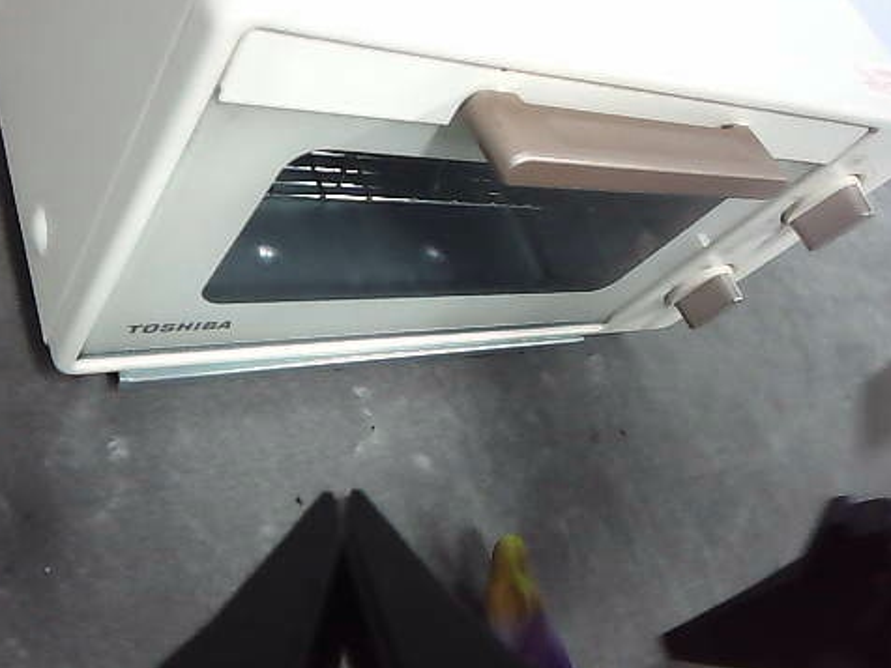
how much further forward from fingertips to the beige handle at (536, 145)
(A) 3.0 centimeters (B) 12.9 centimeters (C) 6.3 centimeters (D) 1.5 centimeters
-> B
Measure the sideways offset of the beige handle at (536, 145) from the jaws.
(A) right by 5.2 centimeters (B) left by 5.2 centimeters
-> A
